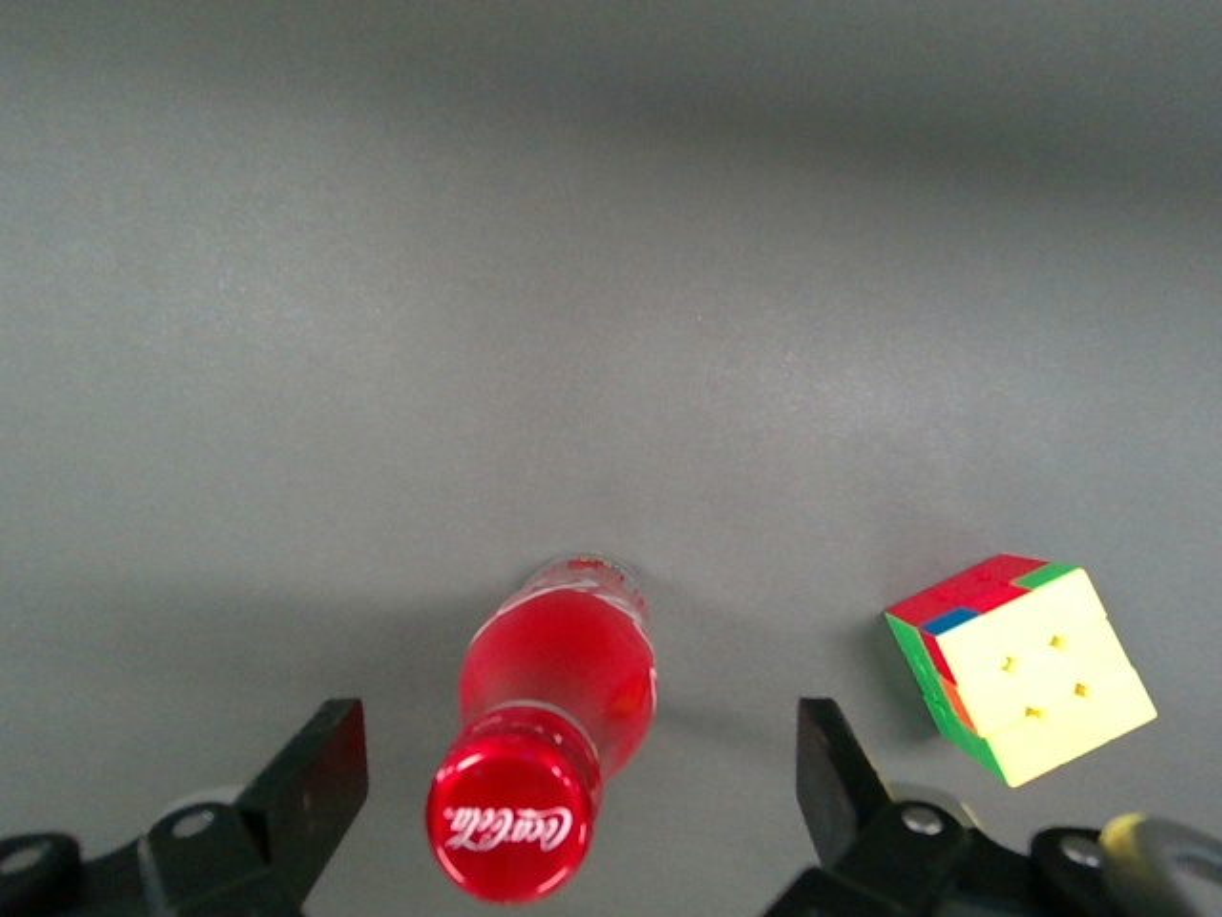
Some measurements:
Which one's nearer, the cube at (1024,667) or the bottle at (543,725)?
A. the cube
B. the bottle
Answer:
B
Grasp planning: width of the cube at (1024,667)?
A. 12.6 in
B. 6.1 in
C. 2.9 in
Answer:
C
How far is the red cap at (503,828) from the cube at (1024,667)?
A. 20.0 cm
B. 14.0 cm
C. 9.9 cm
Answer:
A
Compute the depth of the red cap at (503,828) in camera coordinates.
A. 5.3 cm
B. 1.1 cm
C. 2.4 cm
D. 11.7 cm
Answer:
D
